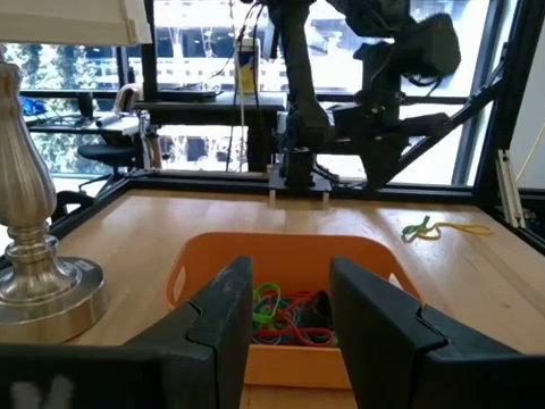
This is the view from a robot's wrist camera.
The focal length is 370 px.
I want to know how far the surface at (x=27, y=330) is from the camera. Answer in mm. 307 millimetres.
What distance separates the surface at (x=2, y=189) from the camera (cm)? It's roughly 29.9 centimetres from the lens.
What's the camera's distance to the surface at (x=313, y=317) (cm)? Roughly 33.8 centimetres.
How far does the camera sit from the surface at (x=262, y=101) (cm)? About 110.9 centimetres from the camera.
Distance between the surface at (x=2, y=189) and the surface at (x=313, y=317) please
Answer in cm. I get 29.6 centimetres.
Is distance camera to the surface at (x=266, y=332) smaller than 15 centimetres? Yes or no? No.
